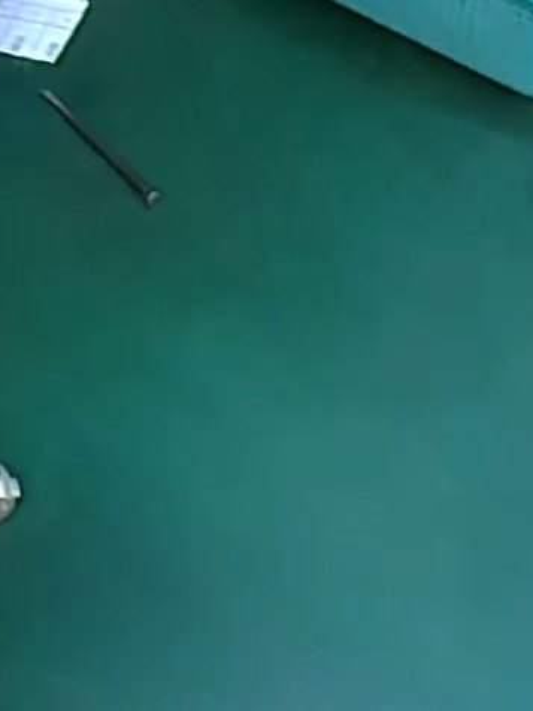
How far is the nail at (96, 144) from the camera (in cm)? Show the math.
Edge pixels: (45, 89), (156, 203)
Actual span: about 6.1 cm
Span in pixels = sqrt((156 - 45)^2 + (203 - 89)^2) = 159 px
Focal length: about 930 px
Distance = focal length * actual span / span in pixels = 930 * 6.1 / 159 = 35.7 cm
